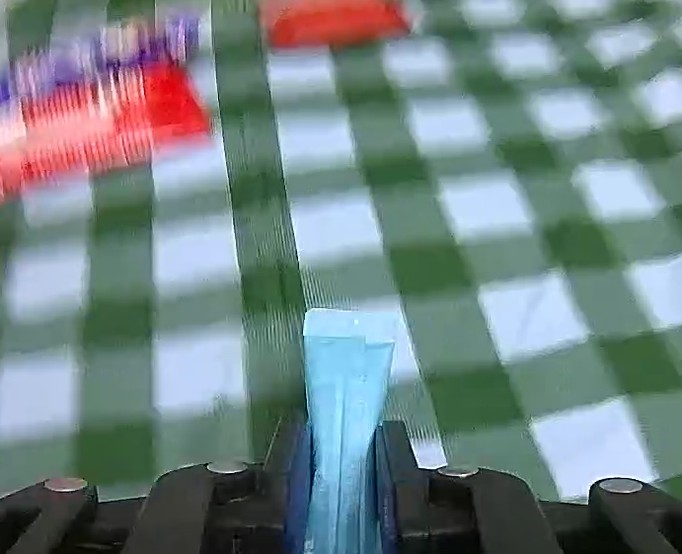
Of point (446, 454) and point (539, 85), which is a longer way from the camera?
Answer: point (539, 85)
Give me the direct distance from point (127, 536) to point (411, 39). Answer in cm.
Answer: 34.6 cm
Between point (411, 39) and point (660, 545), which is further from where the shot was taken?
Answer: point (411, 39)
